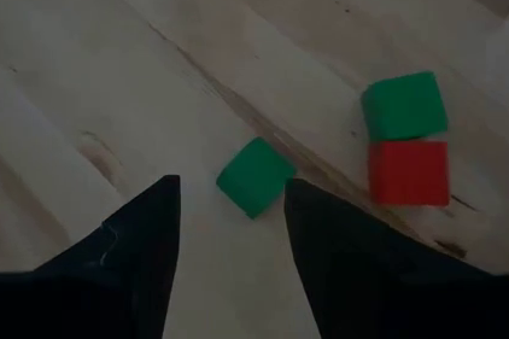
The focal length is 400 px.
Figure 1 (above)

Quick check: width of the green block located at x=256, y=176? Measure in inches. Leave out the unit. 1.4
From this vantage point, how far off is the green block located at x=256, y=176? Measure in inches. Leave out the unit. 8.4
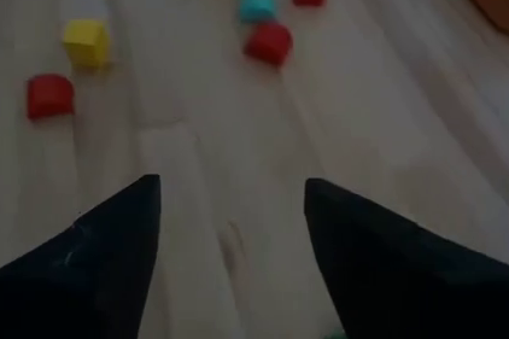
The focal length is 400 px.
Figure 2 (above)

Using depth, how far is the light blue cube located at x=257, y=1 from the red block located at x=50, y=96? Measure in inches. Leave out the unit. 8.2
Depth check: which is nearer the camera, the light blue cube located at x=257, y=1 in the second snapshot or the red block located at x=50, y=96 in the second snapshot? red block
